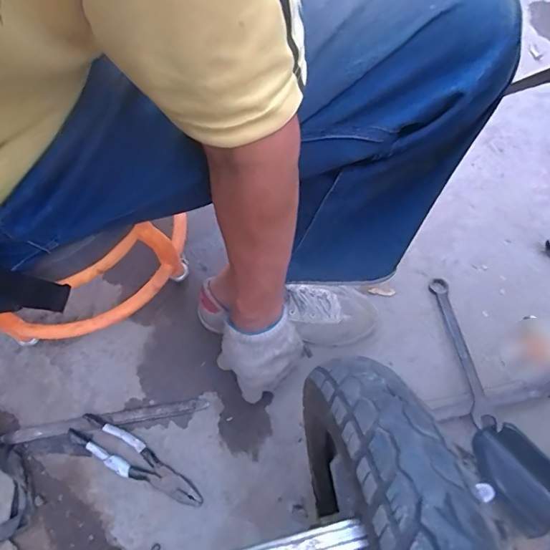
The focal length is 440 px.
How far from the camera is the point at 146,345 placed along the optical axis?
66.6cm

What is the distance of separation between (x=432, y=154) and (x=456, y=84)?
9.9 cm

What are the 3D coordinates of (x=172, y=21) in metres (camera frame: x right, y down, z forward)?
(-0.051, -0.128, 0.223)

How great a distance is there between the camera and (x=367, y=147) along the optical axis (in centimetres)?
37.7

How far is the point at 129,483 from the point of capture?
590mm

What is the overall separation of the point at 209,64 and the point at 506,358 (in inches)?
24.27

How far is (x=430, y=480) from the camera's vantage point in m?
0.233

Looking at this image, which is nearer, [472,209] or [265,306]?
[265,306]

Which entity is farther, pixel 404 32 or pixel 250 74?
pixel 404 32

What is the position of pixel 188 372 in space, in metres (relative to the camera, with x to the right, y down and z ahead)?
(-0.127, 0.143, 0.650)

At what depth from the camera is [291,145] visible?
1.062 feet

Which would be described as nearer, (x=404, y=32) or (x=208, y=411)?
(x=404, y=32)

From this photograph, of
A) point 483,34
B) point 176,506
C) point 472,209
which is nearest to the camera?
point 483,34

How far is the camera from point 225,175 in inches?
13.62

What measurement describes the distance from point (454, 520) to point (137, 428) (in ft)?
1.604

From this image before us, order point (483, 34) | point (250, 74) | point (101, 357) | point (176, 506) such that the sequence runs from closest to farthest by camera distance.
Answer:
point (250, 74), point (483, 34), point (176, 506), point (101, 357)

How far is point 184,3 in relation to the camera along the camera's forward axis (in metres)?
0.216

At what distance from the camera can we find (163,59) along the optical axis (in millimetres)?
245

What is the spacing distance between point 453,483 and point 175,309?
523 mm

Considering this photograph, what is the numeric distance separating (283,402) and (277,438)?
0.050 m

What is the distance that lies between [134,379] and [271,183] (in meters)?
0.431

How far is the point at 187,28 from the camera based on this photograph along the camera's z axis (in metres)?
0.227

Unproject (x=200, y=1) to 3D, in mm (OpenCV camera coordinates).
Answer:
(-37, -134, 217)
